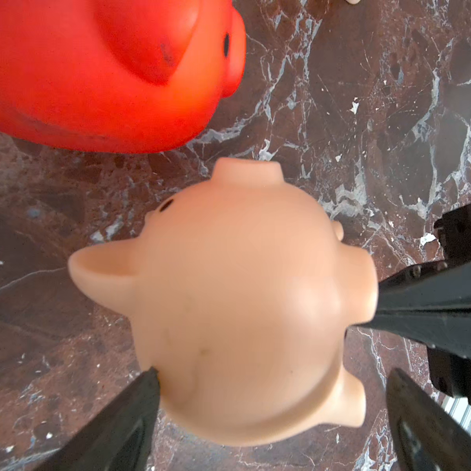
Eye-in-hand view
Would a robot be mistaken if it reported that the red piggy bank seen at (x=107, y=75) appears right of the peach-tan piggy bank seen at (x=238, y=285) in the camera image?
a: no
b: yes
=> b
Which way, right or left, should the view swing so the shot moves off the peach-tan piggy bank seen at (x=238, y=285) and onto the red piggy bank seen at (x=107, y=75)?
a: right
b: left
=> b
